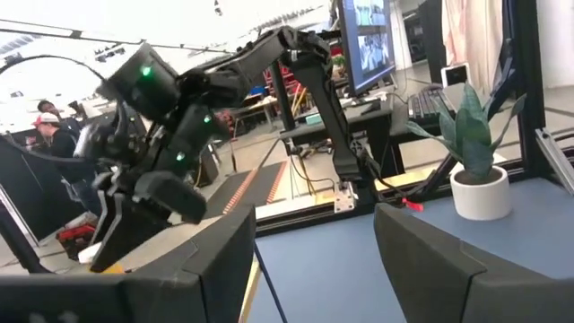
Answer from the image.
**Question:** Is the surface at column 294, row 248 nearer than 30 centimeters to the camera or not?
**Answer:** No

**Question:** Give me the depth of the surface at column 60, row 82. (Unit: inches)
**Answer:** About 157.6 inches

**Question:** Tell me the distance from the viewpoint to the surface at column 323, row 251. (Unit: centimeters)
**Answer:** About 61.1 centimeters

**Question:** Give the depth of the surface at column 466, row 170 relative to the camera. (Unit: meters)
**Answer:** About 0.551 meters

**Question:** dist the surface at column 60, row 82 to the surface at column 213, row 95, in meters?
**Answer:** About 4.895 meters

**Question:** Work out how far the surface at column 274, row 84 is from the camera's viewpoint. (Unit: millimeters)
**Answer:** About 1180 millimeters

